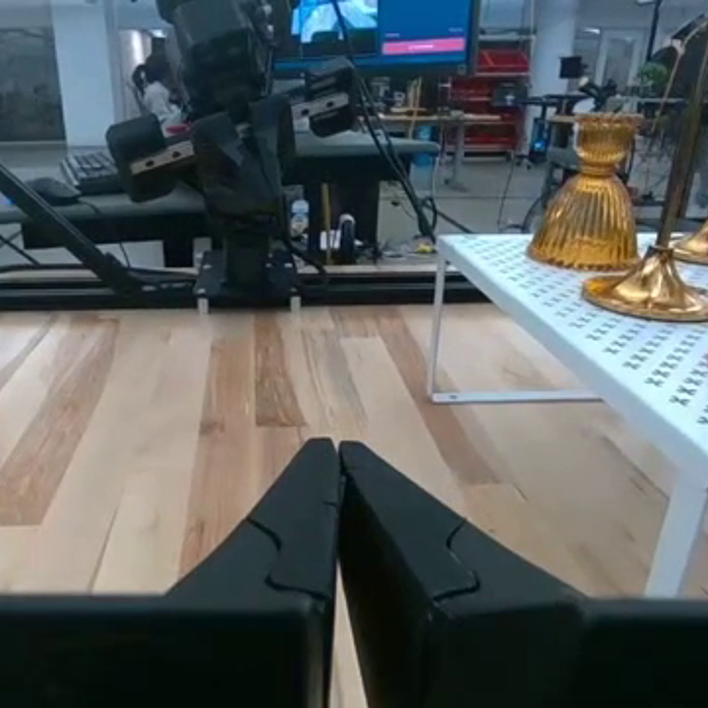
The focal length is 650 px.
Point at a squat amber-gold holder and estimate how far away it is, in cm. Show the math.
Location: (587, 235)
Edge pixels: (582, 267), (587, 114)
Size in the image = sqrt((587 - 582)**2 + (267 - 114)**2) = 153 px
True size ~ 9.4 cm
Depth = focal length * true size / size in the image = 650 * 9.4 / 153 = 39.9 cm
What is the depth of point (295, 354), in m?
0.612
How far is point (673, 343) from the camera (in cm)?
28.2
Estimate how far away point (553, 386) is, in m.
0.547
